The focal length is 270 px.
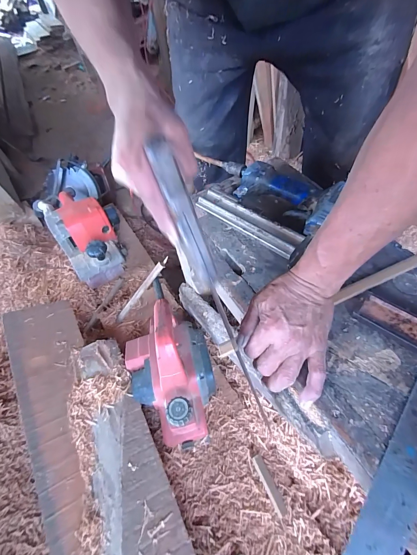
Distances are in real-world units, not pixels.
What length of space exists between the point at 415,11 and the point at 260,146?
933 millimetres

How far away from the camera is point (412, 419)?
0.27m

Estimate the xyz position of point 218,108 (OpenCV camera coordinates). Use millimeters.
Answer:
(20, -340, 546)

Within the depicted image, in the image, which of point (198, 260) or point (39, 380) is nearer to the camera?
point (198, 260)

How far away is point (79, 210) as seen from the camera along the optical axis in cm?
73.9

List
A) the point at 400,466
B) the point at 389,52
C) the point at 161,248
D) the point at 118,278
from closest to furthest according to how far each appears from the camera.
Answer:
the point at 400,466 < the point at 389,52 < the point at 118,278 < the point at 161,248

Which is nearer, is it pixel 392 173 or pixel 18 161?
pixel 392 173

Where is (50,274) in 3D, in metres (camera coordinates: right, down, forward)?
(-0.492, -0.011, 0.850)

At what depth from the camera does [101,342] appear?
55.0 cm

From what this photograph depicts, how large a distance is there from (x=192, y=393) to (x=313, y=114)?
57.1cm

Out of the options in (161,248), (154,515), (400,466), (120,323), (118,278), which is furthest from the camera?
(161,248)

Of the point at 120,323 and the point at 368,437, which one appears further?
the point at 120,323

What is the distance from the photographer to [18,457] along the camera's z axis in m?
0.47

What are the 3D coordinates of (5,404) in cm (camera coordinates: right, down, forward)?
(-38.6, 24.2, 51.8)

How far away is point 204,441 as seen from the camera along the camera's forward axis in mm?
481

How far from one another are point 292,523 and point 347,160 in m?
0.66

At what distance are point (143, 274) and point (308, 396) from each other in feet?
2.00

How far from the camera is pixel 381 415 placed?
0.916 ft

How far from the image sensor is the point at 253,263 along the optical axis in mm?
405

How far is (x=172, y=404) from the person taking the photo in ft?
1.44

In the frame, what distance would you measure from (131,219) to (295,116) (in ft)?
2.81

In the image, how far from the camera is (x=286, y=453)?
46.6cm

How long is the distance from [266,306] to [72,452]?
15.52 inches
